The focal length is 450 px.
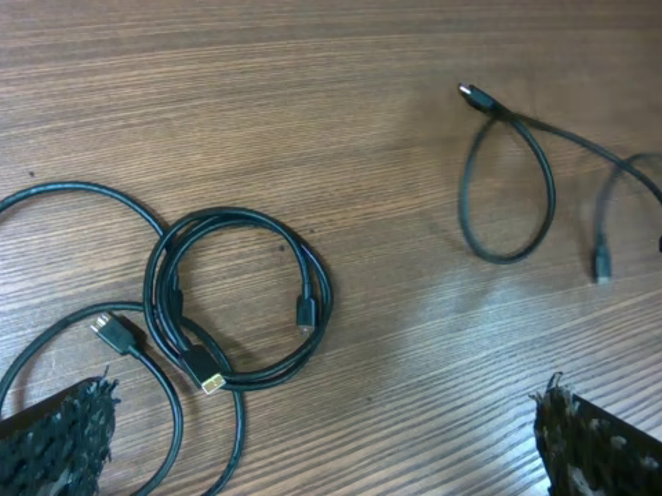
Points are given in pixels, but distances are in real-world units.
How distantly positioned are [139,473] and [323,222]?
0.644 ft

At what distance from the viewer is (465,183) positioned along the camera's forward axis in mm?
367

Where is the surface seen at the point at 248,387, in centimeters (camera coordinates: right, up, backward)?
(-5.1, -8.7, -27.8)

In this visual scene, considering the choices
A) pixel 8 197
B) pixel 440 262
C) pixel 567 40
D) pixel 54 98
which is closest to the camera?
pixel 8 197

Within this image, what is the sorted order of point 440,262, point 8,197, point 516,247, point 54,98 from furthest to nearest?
point 516,247
point 440,262
point 54,98
point 8,197

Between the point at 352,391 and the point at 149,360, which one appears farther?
the point at 352,391

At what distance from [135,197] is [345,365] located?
0.590 ft

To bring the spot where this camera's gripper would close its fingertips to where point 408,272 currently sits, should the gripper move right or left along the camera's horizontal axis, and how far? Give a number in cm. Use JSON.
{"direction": "right", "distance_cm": 5.9}

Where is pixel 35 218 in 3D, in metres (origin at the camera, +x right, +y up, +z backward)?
(-0.182, 0.018, -0.273)

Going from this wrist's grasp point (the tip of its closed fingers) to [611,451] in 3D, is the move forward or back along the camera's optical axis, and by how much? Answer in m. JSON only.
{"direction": "back", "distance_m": 0.022}

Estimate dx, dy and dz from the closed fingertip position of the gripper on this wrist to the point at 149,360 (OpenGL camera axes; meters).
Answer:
(-0.109, -0.034, -0.174)

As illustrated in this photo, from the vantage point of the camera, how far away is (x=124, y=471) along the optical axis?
0.260 metres

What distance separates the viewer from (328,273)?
0.319 meters

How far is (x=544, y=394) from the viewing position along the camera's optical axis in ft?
1.145

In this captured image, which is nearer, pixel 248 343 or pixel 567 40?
pixel 248 343

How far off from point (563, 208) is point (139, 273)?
0.346 meters

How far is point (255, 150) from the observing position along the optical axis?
12.67 inches

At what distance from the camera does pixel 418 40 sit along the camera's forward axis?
1.254 feet

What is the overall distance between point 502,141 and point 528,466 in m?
0.263

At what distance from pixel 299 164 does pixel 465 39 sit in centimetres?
20.1

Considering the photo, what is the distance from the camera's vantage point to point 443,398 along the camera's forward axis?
325 mm

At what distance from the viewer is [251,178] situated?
31.7 cm

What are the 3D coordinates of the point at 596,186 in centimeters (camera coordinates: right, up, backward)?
(24.3, 5.6, -40.7)

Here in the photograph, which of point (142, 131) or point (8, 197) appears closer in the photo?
point (8, 197)

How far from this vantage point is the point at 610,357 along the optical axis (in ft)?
1.228

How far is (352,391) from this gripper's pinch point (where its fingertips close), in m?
0.222

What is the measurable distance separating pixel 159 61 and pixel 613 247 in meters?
0.406
